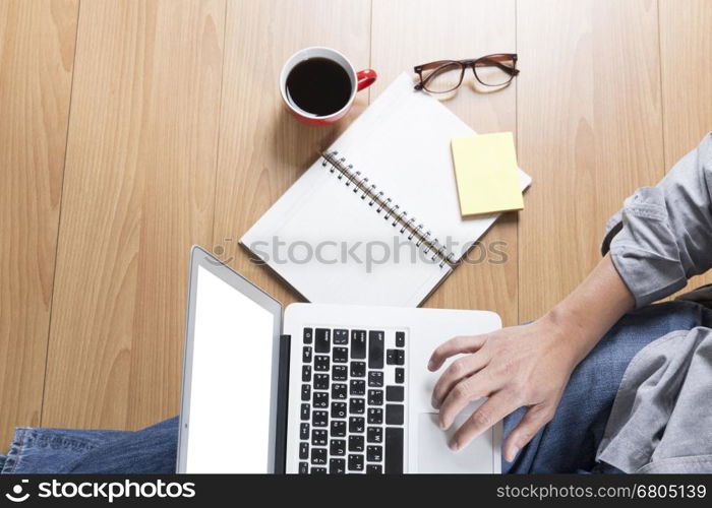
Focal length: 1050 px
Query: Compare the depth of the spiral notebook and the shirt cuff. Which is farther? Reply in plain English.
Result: The farther one is the spiral notebook.
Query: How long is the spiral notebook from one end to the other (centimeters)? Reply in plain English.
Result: I'd guess 31.0 cm.
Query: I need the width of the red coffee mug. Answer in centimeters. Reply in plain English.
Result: I'd estimate 9.0 cm.
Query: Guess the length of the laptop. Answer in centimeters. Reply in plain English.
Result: around 33.8 cm
